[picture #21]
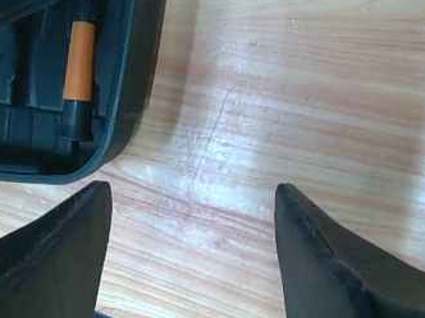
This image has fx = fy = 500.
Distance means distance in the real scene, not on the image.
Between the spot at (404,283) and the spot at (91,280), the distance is 81 millimeters.
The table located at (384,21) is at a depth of 187 millimeters.
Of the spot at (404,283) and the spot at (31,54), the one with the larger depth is the spot at (31,54).
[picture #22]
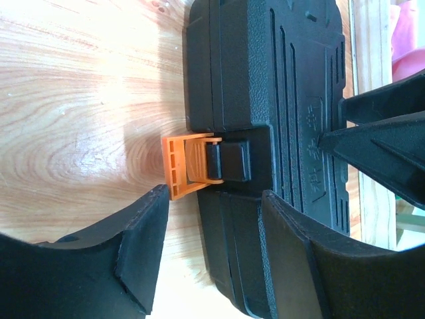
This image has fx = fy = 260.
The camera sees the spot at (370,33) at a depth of 401 millimeters.
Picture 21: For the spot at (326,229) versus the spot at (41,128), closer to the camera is the spot at (326,229).
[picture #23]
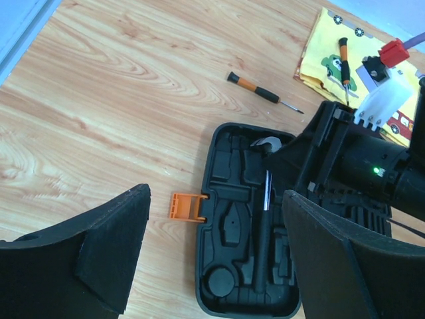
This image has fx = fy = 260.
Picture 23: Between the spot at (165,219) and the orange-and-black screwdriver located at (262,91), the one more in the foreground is the spot at (165,219).
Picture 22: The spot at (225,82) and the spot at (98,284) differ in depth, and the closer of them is the spot at (98,284).
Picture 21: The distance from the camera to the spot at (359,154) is 196 millimeters.
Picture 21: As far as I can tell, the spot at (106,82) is 201 millimeters from the camera.
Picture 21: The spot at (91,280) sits 130 millimeters from the camera.
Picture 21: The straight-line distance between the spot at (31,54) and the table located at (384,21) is 149 millimeters.
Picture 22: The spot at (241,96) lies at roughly 145 millimeters from the camera.
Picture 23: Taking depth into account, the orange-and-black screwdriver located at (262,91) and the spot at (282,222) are 210 millimeters apart.
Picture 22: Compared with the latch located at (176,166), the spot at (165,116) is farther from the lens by 27 millimeters.
